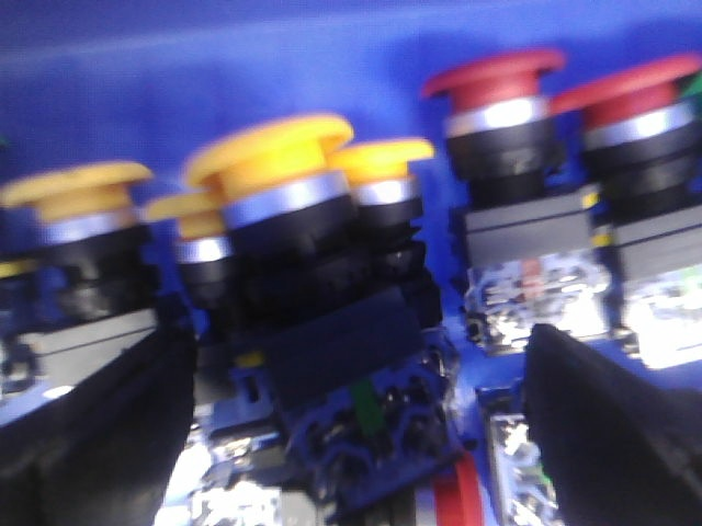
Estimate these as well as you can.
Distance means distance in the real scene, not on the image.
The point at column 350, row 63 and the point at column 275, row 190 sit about 0.071 m from each other.
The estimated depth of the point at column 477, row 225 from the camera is 0.138 m.
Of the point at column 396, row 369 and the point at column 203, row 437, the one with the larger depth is the point at column 203, row 437.
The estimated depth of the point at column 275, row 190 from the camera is 0.105 m.
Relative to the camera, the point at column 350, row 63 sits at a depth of 0.160 m.
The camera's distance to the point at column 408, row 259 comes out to 0.137 m.
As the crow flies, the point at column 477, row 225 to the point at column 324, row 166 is 0.048 m.
